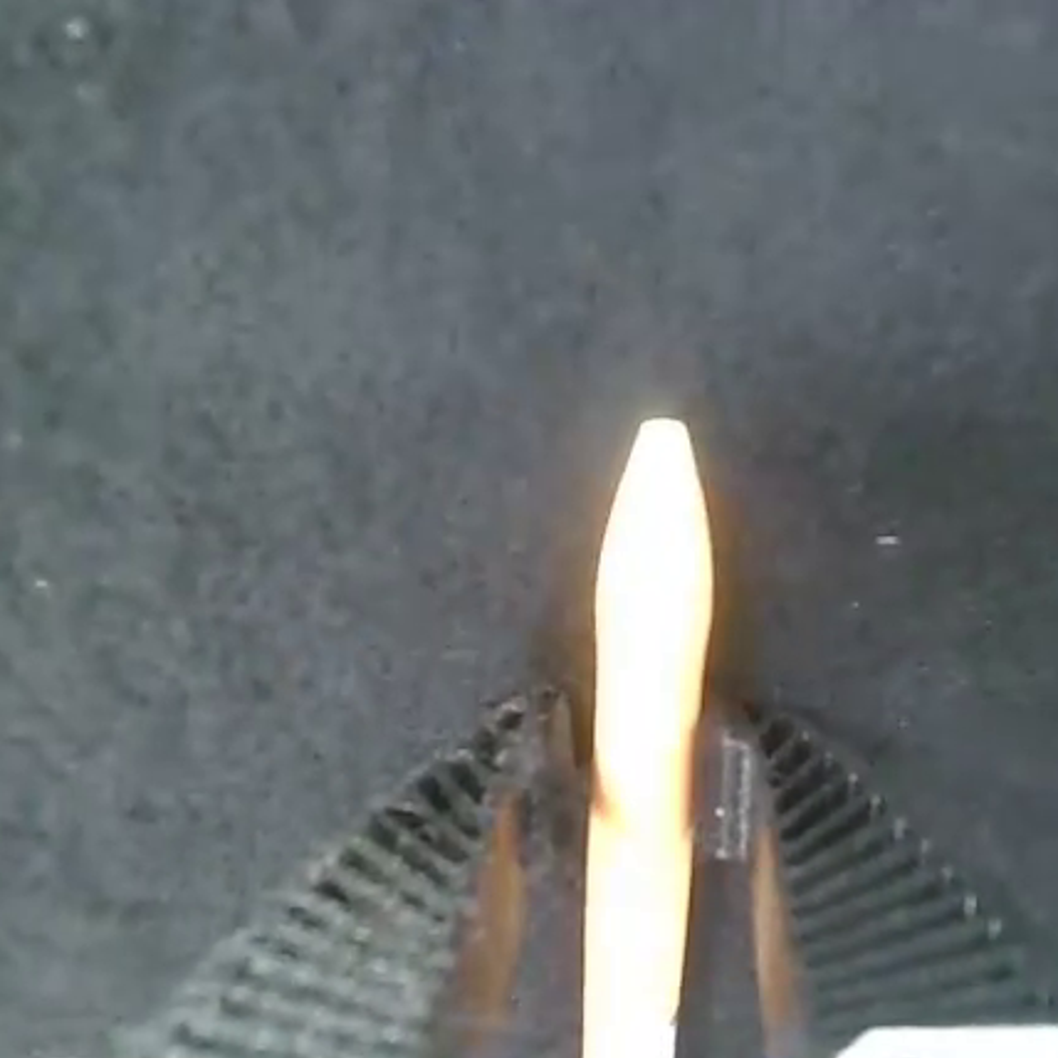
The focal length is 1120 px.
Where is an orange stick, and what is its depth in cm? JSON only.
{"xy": [648, 592], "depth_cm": 10.9}
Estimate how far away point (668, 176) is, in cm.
9.6
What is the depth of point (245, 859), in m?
0.126
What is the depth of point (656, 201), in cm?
9.7
